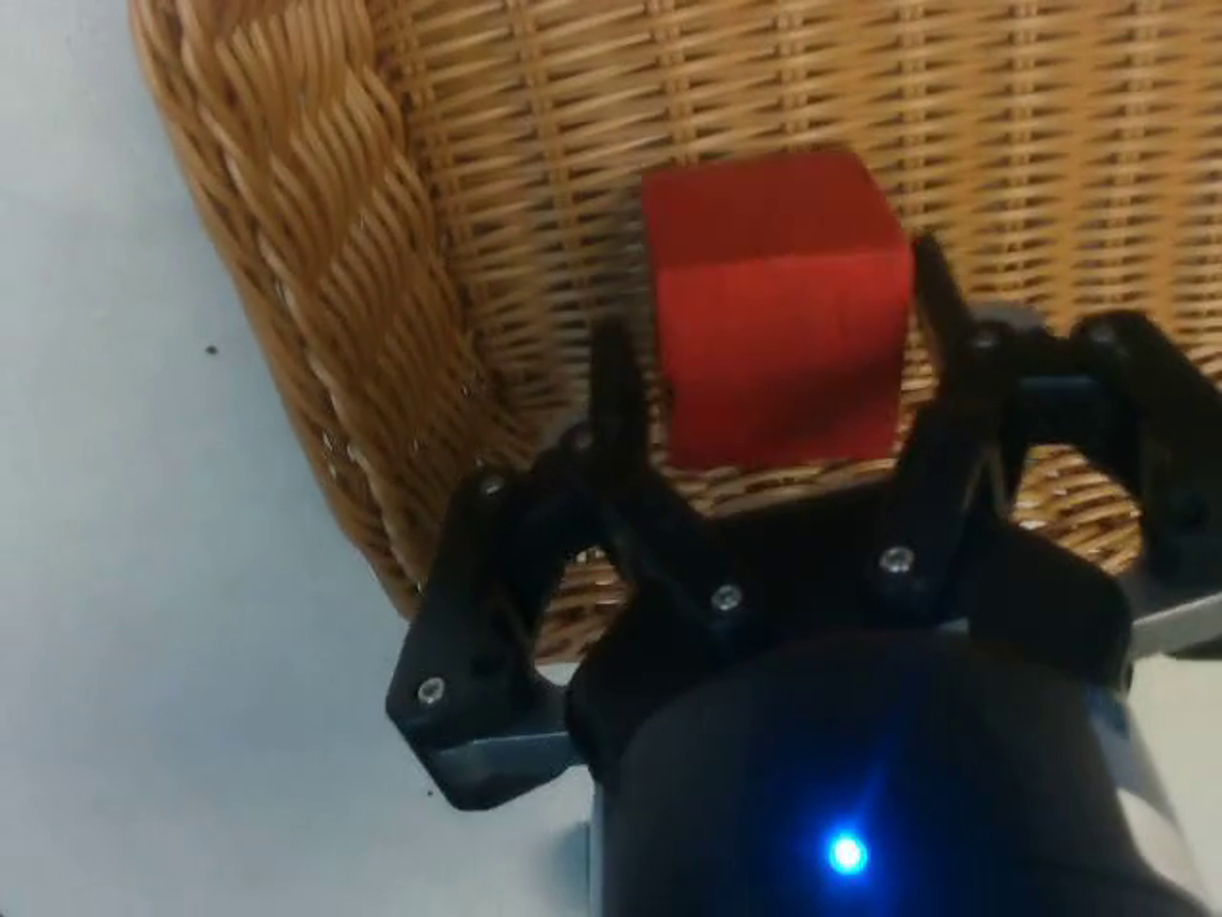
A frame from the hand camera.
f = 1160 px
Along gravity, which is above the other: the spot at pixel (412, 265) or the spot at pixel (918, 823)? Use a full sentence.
The one that's higher is the spot at pixel (918, 823).

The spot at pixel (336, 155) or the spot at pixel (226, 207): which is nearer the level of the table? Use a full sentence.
The one that's lower is the spot at pixel (336, 155).

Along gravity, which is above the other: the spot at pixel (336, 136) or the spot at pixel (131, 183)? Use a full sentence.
The one that's higher is the spot at pixel (336, 136).

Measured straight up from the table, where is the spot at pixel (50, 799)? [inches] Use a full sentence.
Relative to the table, the height of the spot at pixel (50, 799) is 0.0 in.

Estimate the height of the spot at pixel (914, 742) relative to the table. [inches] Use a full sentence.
Measured up from the table, the spot at pixel (914, 742) is at 7.7 in.

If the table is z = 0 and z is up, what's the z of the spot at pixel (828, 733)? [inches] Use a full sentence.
The spot at pixel (828, 733) is 7.6 in above the table.

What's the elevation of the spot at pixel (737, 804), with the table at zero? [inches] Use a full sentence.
Measured up from the table, the spot at pixel (737, 804) is at 7.8 in.

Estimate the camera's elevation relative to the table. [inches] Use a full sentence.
The camera is 10.6 in above the table.

